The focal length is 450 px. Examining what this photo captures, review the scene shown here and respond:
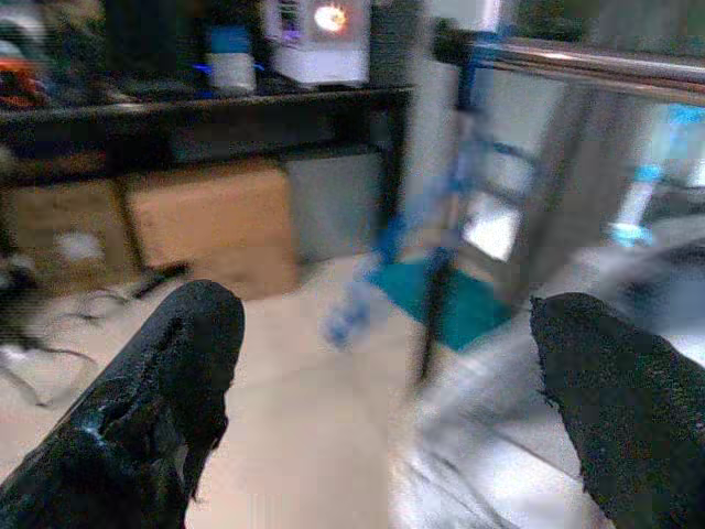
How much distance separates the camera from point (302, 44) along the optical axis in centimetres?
113.5

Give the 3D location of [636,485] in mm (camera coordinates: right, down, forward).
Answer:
(41, 33, 66)

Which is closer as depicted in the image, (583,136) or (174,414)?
(174,414)

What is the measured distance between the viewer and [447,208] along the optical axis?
1.340 feet

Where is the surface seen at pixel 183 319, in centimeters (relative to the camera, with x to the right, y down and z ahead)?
(-3.0, 0.9, 7.7)

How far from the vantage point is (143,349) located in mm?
69

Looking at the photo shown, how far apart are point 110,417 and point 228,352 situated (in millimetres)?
29

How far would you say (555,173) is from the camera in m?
1.042

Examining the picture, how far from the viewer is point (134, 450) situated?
0.059 meters

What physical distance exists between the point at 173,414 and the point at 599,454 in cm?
7.0

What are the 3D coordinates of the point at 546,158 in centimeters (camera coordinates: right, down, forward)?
(45.2, -25.1, 105.4)

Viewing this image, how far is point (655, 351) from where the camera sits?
2.71 inches

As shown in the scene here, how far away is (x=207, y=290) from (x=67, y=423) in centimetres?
3.5

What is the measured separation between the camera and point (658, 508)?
0.062m

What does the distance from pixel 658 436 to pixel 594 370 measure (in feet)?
0.053

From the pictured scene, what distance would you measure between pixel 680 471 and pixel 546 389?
35mm

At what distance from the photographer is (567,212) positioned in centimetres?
102.7

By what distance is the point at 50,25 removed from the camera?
3.623 feet

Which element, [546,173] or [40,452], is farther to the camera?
[546,173]

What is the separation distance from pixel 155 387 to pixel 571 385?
0.074 meters
